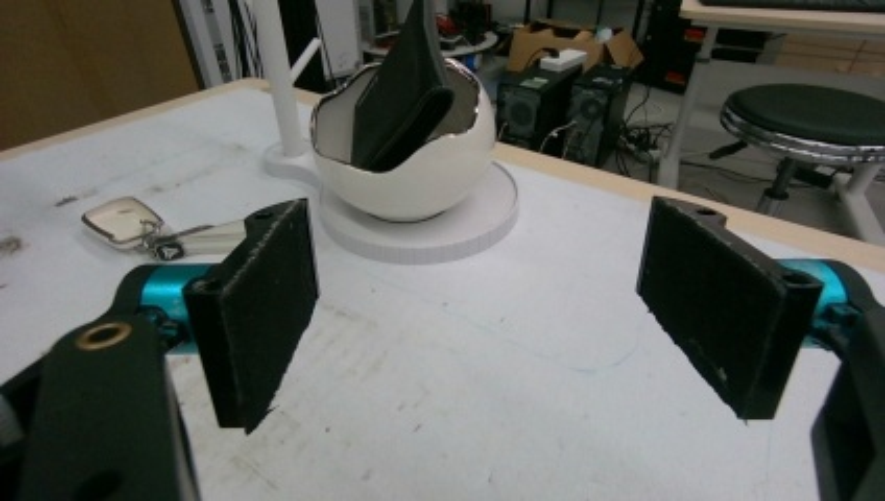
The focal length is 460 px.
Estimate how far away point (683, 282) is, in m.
0.096
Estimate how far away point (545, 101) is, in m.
1.569
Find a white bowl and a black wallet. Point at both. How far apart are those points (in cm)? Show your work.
White bowl: pixel (414, 193), depth ≈ 30.0 cm
Black wallet: pixel (408, 99), depth ≈ 26.9 cm
Offset in the image plane ≈ 5.2 cm
Depth offset = 30.0 − 26.9 = 3.1 cm
Total distance = √(offset in the image plane² + depth offset²) = √(5.2² + 3.1²) = 6.1 cm
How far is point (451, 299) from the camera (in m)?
0.295
